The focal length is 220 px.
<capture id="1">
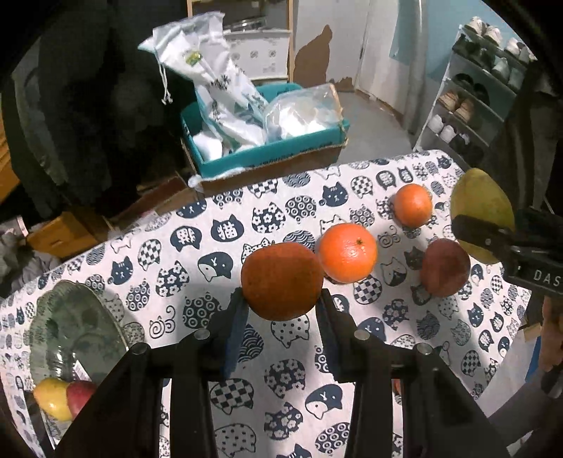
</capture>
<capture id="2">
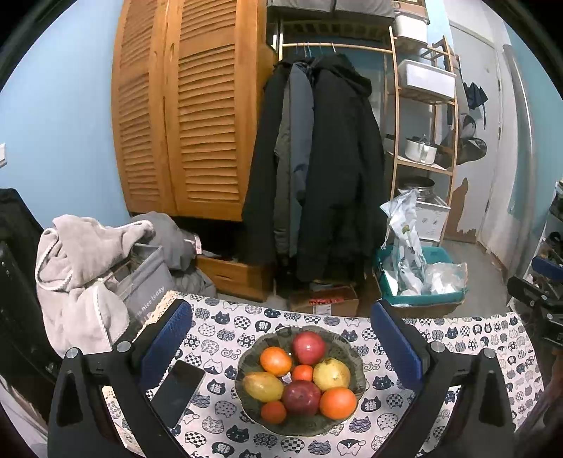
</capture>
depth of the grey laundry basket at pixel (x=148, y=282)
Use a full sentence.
The z-distance from the camera to the grey laundry basket at pixel (x=148, y=282) is 49.1 centimeters.
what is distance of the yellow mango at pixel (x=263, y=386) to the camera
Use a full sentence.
The yellow mango at pixel (x=263, y=386) lies at roughly 30.9 centimeters from the camera.
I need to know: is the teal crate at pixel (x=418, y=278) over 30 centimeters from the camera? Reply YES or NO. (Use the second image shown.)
YES.
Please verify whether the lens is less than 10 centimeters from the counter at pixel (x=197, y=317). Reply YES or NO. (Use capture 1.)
NO.
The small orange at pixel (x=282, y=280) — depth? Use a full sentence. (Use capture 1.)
The small orange at pixel (x=282, y=280) appears at a camera distance of 9.8 centimeters.
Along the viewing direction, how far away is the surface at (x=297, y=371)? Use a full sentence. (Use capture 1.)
Seen from the camera, the surface at (x=297, y=371) lies at a depth of 17.9 centimeters.
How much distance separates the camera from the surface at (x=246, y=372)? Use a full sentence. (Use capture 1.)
Judging by eye, the surface at (x=246, y=372) is 17.0 centimeters from the camera.
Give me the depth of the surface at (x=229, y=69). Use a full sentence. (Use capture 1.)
The surface at (x=229, y=69) appears at a camera distance of 38.8 centimeters.
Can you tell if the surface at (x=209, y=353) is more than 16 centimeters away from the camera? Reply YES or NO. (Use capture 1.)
NO.
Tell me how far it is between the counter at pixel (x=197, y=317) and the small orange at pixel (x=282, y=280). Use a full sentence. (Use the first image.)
Taking depth into account, the counter at pixel (x=197, y=317) and the small orange at pixel (x=282, y=280) are 13.2 centimeters apart.
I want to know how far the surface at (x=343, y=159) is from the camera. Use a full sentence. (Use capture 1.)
The surface at (x=343, y=159) is at a depth of 94.1 centimeters.
